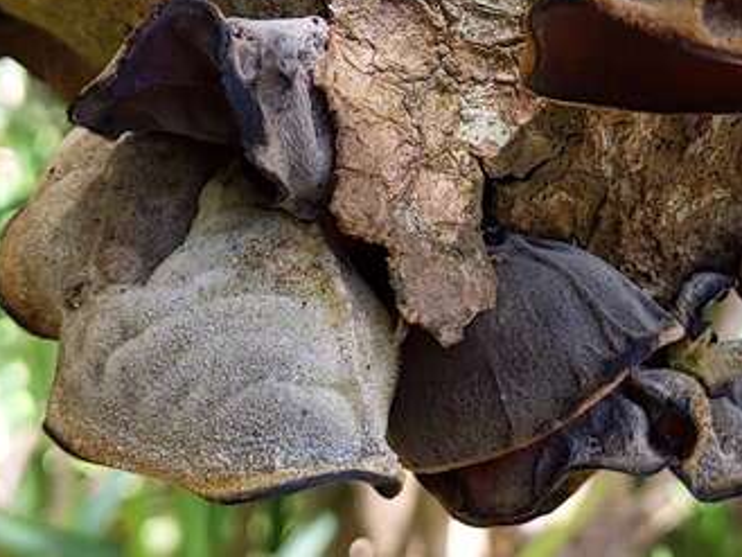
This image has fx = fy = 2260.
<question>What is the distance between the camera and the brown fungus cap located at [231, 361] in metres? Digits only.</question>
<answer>0.363</answer>
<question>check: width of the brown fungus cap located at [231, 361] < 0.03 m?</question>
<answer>No.</answer>
